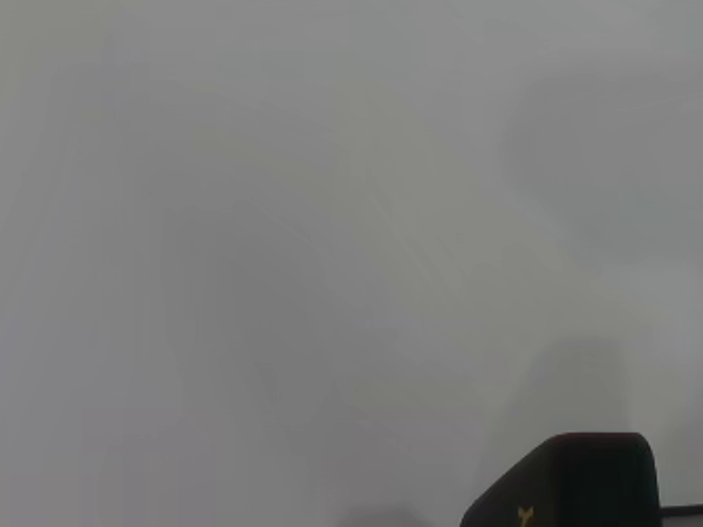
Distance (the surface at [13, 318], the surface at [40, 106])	0.066 m
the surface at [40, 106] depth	0.363 m
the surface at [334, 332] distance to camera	0.329 m
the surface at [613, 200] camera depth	0.343 m
